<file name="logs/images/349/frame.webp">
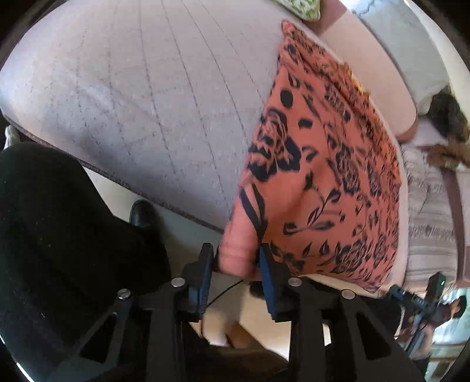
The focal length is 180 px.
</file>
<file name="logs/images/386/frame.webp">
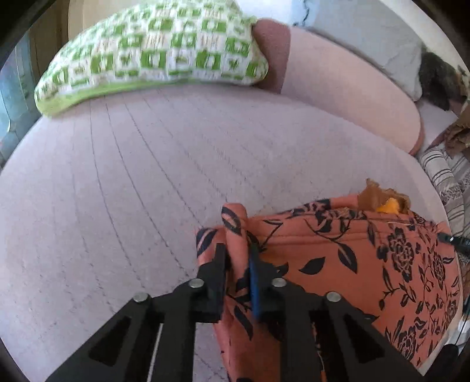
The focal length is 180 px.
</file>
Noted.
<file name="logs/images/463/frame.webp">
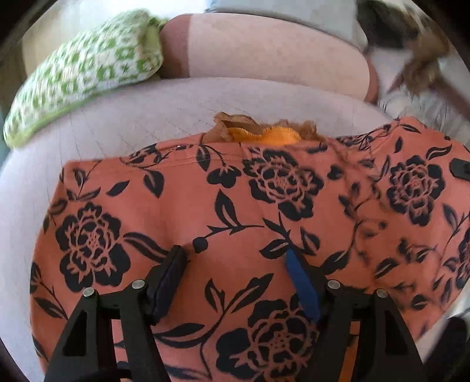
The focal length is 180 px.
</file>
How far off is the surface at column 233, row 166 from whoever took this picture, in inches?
6.2
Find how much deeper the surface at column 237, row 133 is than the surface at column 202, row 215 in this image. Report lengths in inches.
3.1
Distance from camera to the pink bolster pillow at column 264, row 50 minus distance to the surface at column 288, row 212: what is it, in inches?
7.7
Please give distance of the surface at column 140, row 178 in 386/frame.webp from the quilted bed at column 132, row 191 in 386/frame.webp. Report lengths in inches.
0.8
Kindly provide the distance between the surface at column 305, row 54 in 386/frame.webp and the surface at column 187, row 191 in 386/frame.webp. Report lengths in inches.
16.9
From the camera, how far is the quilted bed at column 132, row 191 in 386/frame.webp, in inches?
6.8
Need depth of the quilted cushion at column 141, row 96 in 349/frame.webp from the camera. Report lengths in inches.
4.5
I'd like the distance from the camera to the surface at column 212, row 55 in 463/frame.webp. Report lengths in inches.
13.1
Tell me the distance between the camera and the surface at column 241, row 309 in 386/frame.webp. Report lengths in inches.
3.5
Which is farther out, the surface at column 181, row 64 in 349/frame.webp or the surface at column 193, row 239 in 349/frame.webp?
surface at column 193, row 239 in 349/frame.webp
